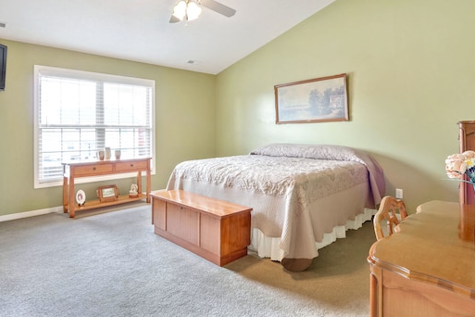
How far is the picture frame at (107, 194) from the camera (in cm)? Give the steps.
Edges: (97, 193), (118, 193)
Physical size ≈ 34.1 cm
Size in the image = 118 − 97 = 21 px
Focal length ≈ 290 px
Depth = focal length × physical size ÷ size in the image = 290 × 34.1 ÷ 21 = 470.9 cm
